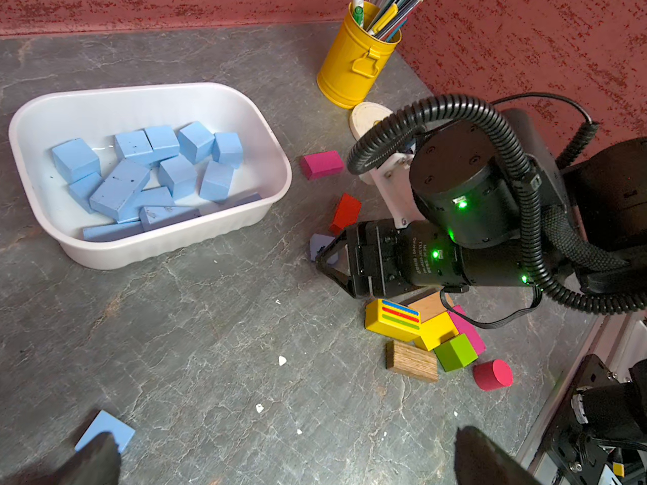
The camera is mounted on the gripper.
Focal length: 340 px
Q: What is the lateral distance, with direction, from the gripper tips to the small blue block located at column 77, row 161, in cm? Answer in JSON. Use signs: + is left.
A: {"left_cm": 20.5}
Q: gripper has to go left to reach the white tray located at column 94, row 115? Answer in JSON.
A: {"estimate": true}
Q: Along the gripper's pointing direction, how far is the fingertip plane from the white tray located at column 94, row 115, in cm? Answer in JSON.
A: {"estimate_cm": 31.1}
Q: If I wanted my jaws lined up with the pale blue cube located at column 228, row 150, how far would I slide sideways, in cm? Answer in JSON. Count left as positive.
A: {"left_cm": 7.0}
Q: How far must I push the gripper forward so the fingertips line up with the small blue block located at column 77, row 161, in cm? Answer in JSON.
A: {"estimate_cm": 27.3}
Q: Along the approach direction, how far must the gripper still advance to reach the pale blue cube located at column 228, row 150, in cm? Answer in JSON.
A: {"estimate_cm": 35.4}
